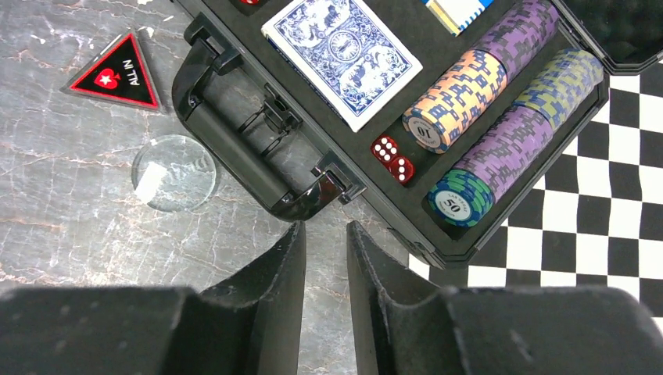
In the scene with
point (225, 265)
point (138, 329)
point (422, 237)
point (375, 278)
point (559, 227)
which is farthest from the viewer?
point (559, 227)

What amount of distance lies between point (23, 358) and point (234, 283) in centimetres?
5.1

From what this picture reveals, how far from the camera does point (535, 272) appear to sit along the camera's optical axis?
304 mm

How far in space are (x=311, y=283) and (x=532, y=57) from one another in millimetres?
239

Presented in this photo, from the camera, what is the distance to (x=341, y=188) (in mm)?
229

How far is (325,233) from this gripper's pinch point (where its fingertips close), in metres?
0.122

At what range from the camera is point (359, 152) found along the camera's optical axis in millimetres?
225

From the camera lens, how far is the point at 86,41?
247 mm

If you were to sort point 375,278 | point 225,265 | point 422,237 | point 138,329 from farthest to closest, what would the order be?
point 225,265 > point 422,237 > point 375,278 > point 138,329

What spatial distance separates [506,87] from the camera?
0.817 feet

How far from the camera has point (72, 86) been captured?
0.777 feet

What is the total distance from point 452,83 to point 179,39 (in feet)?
0.677

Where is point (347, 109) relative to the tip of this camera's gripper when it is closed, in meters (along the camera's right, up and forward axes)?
(0.013, 0.068, 0.069)

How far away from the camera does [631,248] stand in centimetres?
32.5

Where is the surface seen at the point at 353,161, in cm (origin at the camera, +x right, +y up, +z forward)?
(1.6, 1.8, 22.4)

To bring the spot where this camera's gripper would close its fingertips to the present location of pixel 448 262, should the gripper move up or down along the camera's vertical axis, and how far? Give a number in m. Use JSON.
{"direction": "down", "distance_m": 0.034}

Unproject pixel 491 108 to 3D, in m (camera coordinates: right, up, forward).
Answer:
(0.118, 0.058, 0.245)

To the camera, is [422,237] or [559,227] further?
[559,227]

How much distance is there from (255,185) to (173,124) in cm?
8.1

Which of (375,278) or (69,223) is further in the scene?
(69,223)

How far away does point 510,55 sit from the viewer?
23.4cm

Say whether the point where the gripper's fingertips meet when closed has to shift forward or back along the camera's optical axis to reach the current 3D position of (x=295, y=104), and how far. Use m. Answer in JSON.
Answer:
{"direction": "forward", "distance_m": 0.070}

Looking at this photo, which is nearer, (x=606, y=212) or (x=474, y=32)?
(x=474, y=32)

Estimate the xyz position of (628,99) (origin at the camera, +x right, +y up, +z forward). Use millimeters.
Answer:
(301, 90, 338)

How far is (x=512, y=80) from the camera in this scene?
24.6 centimetres

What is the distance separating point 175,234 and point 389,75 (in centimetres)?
19.1

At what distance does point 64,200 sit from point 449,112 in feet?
0.895
